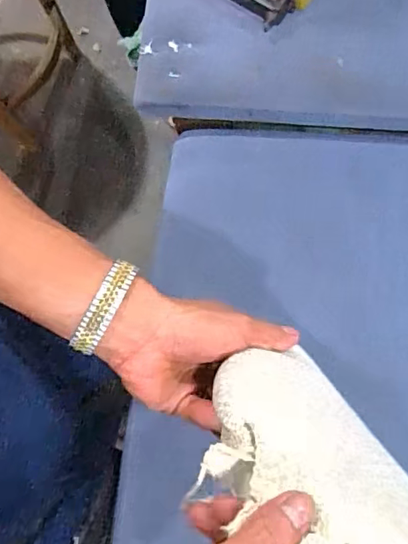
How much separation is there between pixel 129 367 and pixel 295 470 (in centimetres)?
12.1

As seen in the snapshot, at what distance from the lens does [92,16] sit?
5.035 ft

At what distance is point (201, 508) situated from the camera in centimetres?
31.3

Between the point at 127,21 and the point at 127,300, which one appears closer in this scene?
the point at 127,300

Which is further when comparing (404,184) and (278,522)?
(404,184)

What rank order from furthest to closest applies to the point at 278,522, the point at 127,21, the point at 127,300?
the point at 127,21
the point at 127,300
the point at 278,522

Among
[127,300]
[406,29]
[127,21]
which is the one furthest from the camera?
[127,21]

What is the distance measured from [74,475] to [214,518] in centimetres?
20.5

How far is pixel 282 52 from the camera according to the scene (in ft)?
1.838

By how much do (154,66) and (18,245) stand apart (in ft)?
1.080

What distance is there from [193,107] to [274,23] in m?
0.133

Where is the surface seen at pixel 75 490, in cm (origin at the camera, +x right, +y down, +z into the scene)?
(-10.6, 18.1, 49.1)

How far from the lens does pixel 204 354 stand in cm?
35.4

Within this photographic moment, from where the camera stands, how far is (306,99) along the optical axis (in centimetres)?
55.0

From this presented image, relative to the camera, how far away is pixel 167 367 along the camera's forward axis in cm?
36.4

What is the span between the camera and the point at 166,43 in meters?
0.575

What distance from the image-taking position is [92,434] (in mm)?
486

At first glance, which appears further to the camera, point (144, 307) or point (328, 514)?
point (144, 307)

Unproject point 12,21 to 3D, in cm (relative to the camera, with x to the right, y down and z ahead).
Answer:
(-55.1, -71.9, 147.1)

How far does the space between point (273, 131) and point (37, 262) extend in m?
0.348

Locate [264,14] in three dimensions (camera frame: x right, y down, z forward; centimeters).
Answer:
(6.6, -28.8, 54.5)

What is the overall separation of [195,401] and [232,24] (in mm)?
423

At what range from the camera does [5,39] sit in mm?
1493
